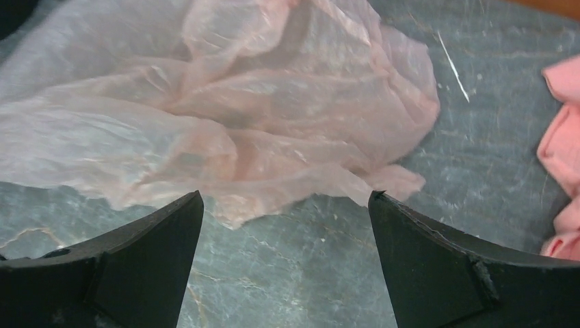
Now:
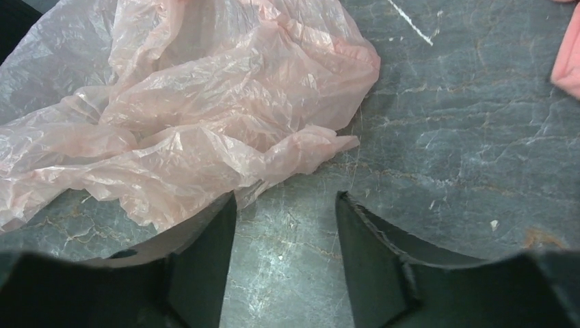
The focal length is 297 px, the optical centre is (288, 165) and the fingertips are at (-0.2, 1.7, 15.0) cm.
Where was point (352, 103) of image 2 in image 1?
[413, 142]
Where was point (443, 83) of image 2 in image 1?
[469, 134]
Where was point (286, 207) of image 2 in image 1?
[333, 203]
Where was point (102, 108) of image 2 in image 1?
[175, 86]
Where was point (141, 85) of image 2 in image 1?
[238, 83]
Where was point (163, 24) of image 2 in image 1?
[269, 28]
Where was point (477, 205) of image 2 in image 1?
[470, 224]
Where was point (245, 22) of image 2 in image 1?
[346, 51]
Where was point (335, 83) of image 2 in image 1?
[412, 129]
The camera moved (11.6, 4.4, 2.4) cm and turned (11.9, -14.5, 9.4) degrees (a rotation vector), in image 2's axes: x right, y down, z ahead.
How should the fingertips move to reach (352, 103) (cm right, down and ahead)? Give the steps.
In image 1: (413, 142)
Lens distortion: small
Without the rotation = (413, 142) rotated by (-11.9, 14.5, -9.4) degrees = (513, 175)
Shift in x = 513 - 352 = 161 px
Pixels from centre = 513 - 288 = 225 px
Depth = (focal length * move right - pixels from centre * move ahead) / shift = (297 * 11.6 - 225 * 2.4) / 161 = (3445.2 - 540) / 161 = 2905.2 / 161 = 18.0 cm
Right of the camera = (x - centre x) * depth / focal length = (352 - 288) * 18.0 / 297 = 3.9 cm
Down from the camera = (y - centre y) * depth / focal length = (103 - 165) * 18.0 / 297 = -3.8 cm
From the fingertips = (right, down, depth) - fingertips = (3.9, -3.8, 18.0) - (-0.2, 1.7, 15.0) = (4.1, -5.5, 3.0) cm
Between the fingers? no
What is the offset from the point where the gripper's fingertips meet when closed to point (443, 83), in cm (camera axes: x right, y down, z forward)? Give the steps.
In image 1: (469, 134)
Lens distortion: small
Without the rotation = (469, 134) rotated by (-11.9, 14.5, -9.4) degrees = (586, 154)
Shift in x = 586 - 443 = 143 px
Pixels from centre = 586 - 288 = 298 px
Depth = (focal length * move right - pixels from centre * move ahead) / shift = (297 * 11.6 - 298 * 2.4) / 143 = (3445.2 - 715.2) / 143 = 2730 / 143 = 19.1 cm
Right of the camera = (x - centre x) * depth / focal length = (443 - 288) * 19.1 / 297 = 10.0 cm
Down from the camera = (y - centre y) * depth / focal length = (83 - 165) * 19.1 / 297 = -5.3 cm
From the fingertips = (right, down, depth) - fingertips = (10.0, -5.3, 19.1) - (-0.2, 1.7, 15.0) = (10.2, -7.0, 4.1) cm
Between the fingers? no
